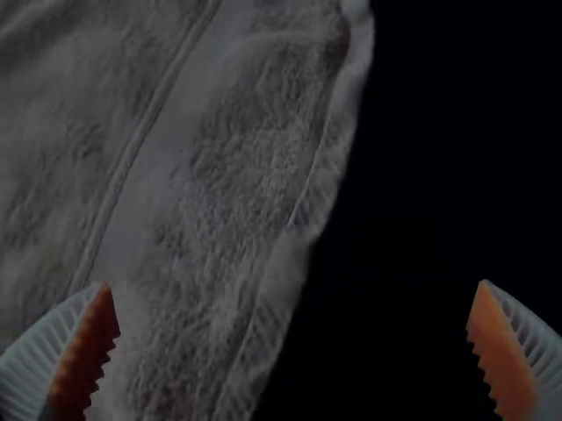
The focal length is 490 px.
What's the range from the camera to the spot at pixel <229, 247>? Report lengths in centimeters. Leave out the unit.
17.0
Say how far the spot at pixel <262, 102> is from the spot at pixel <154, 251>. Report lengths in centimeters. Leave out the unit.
7.2
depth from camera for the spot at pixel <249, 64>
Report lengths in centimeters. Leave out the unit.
19.4
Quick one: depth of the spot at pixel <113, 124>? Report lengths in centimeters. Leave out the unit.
19.5
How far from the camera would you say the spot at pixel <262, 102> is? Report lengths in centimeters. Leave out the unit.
18.9
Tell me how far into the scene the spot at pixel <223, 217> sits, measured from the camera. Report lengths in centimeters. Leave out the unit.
17.4
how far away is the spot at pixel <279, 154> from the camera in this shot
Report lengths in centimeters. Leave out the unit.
18.2
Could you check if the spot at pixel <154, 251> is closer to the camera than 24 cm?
Yep.
